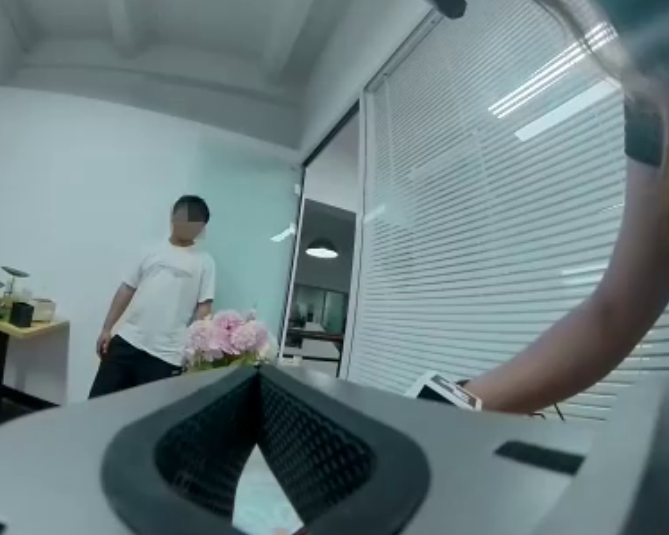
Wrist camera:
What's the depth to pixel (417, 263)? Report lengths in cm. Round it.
Maybe 96 centimeters.

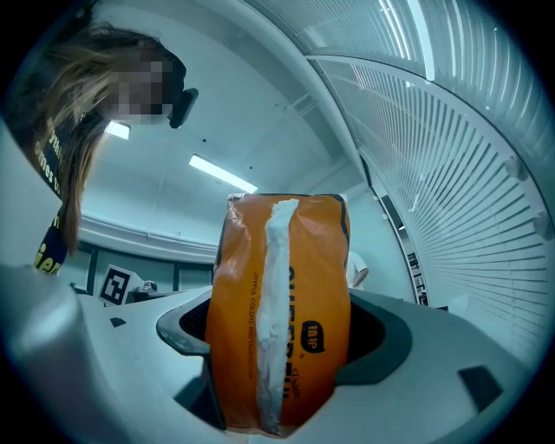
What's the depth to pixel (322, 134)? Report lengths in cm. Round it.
Maybe 229 centimeters.

